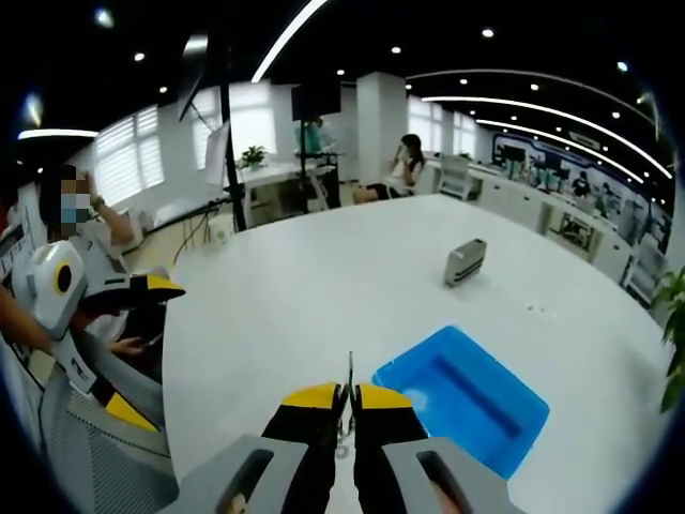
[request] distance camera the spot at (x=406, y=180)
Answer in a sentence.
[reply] Looking through the camera, the spot at (x=406, y=180) is about 7.0 feet away.
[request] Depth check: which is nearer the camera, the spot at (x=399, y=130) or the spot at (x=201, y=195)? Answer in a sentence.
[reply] Between the spot at (x=399, y=130) and the spot at (x=201, y=195), the one more in the foreground is the spot at (x=201, y=195).
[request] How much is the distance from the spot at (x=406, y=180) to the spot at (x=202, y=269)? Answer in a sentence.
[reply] As the crow flies, the spot at (x=406, y=180) to the spot at (x=202, y=269) is 7.0 feet.
